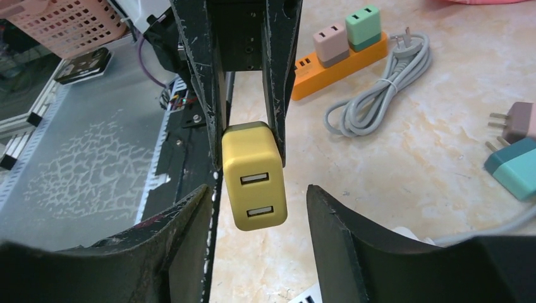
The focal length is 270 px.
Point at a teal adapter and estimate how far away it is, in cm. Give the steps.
Position in the image: (363, 24)
Edge pixels: (346, 31), (380, 25)
Apparent size = √((380 − 346)² + (31 − 25)²) = 35 px
Real size ≈ 4.5 cm
Distance from the camera = focal length × real size ÷ apparent size = 270 × 4.5 ÷ 35 = 34.7 cm
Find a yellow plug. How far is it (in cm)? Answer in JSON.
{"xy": [251, 158], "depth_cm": 11.6}
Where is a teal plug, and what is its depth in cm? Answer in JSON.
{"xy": [511, 163], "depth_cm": 25.0}
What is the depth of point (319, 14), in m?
0.52
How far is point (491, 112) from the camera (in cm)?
30.8
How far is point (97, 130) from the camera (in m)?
0.55
